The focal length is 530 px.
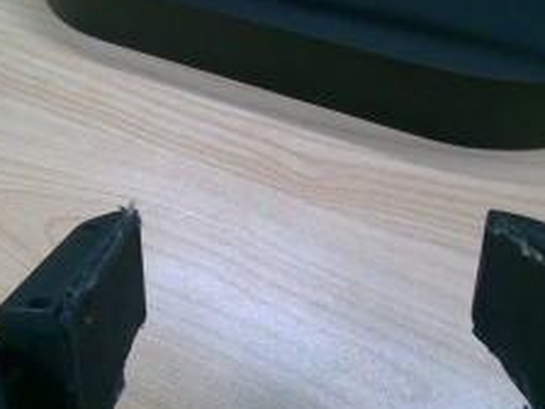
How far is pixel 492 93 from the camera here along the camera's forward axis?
0.176m

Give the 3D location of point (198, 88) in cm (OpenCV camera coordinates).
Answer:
(-3.0, -4.7, 21.6)

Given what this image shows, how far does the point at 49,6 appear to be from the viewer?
0.251m

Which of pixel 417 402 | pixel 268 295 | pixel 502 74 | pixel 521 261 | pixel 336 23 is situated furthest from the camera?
pixel 336 23

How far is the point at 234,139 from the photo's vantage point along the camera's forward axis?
0.644ft

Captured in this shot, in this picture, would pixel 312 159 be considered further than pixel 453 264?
Yes

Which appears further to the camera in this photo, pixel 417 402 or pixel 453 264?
pixel 453 264

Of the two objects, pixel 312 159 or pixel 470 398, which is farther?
pixel 312 159

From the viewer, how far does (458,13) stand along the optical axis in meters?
0.249

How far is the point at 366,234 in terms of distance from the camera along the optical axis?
16.7cm

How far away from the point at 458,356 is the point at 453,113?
0.086m

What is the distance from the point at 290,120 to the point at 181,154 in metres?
0.044

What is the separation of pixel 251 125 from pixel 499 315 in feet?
0.424

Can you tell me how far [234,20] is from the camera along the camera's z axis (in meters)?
0.200

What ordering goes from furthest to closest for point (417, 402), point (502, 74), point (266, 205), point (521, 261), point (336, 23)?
point (336, 23) → point (502, 74) → point (266, 205) → point (417, 402) → point (521, 261)

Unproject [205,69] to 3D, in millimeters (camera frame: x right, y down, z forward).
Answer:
(-28, -56, 223)

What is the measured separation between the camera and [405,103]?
0.190 meters

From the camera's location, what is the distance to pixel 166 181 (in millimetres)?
182

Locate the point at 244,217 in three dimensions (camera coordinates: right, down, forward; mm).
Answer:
(-9, 4, 172)

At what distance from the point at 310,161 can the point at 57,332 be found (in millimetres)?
133

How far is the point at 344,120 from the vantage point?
0.665 feet

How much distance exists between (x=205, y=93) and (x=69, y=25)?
0.084 m

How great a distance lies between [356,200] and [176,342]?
2.94 inches
